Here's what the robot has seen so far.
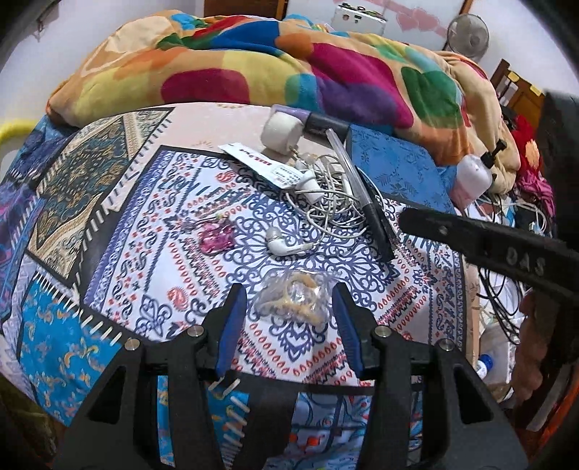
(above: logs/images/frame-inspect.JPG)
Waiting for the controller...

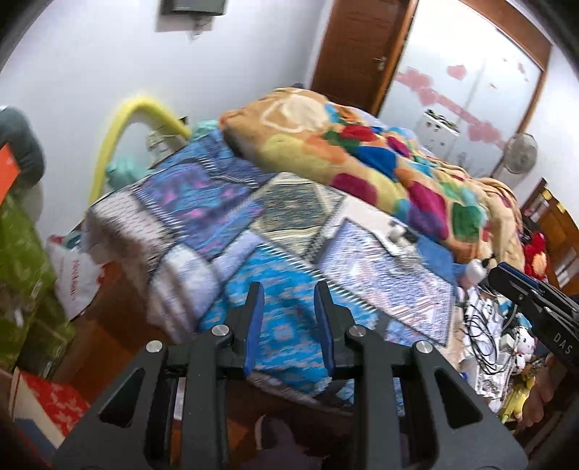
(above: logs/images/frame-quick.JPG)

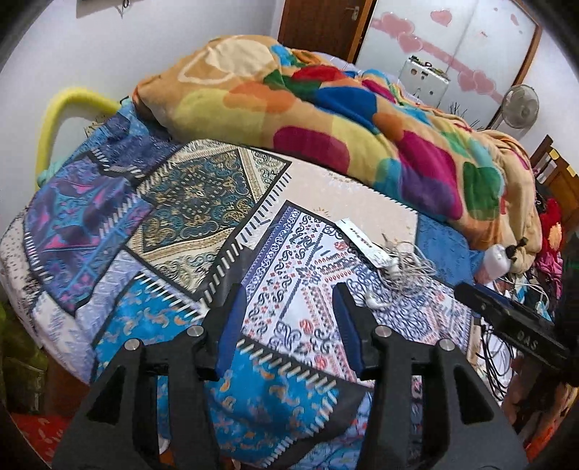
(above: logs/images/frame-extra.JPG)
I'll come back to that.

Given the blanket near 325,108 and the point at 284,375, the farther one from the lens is the blanket near 325,108.
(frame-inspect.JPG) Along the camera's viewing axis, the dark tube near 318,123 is 206 mm out.
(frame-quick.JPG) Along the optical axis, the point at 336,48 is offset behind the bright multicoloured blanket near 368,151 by 1326 mm.
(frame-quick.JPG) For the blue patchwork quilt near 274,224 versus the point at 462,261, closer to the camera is the blue patchwork quilt near 274,224.
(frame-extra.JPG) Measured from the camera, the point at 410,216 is 317 mm away.
